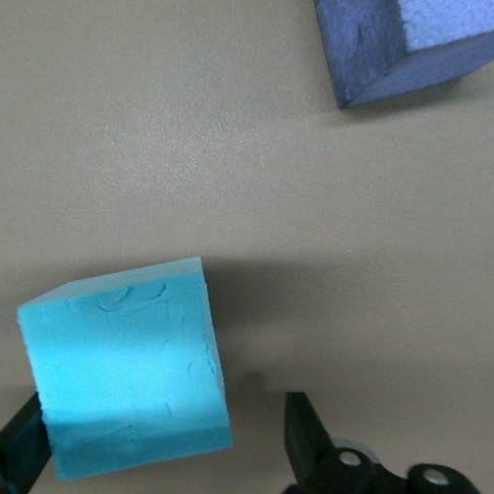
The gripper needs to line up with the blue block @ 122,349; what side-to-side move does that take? 1.3cm left
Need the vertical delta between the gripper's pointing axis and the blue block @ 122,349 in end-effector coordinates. 3.5cm up
